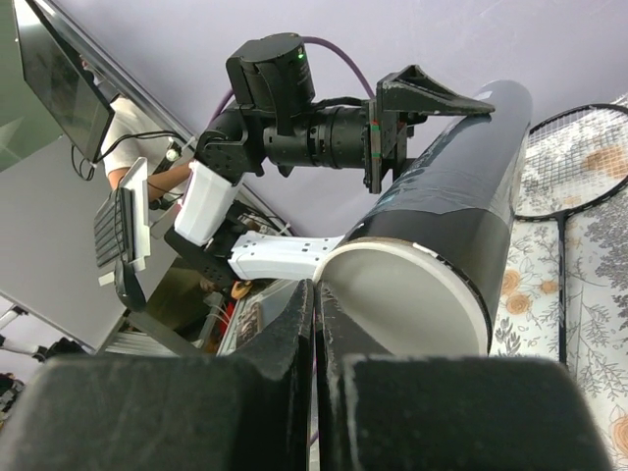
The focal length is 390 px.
Prompt: The spot at <456, 184> vs the spot at <550, 275>, which is nearer the lens?
Response: spot at <456, 184>

Prompt: Guess how far the spot at <41, 330> is from the lens. Answer in centimetres. Leave out the unit.
Response: 202.9

Prompt: The spot at <597, 66> or the spot at <610, 172>, which one's closer?
Response: spot at <610, 172>

Prompt: So is the spot at <584, 177> further from the camera than 40 cm, would you say? Write 1 for yes and 0 for no.
Response: 1

